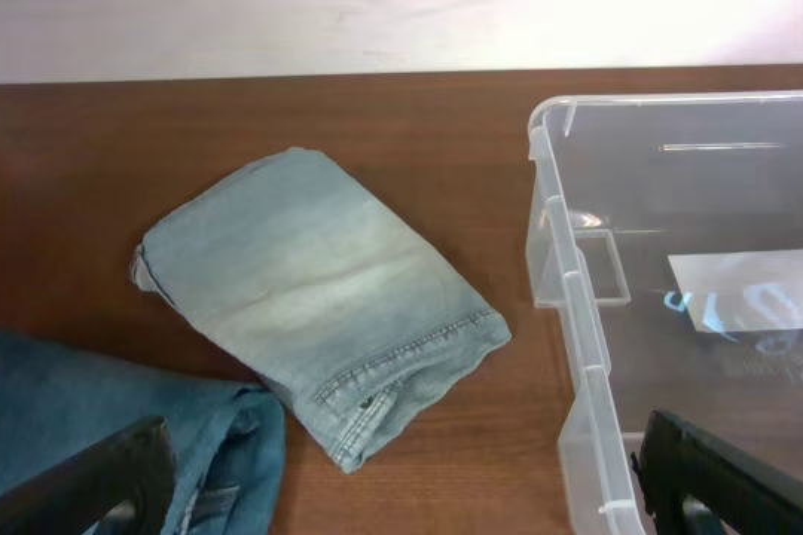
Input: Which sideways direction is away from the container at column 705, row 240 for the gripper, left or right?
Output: left
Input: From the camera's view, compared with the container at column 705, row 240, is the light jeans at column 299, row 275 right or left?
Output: left
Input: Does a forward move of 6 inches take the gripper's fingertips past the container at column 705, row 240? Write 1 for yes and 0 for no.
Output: 0
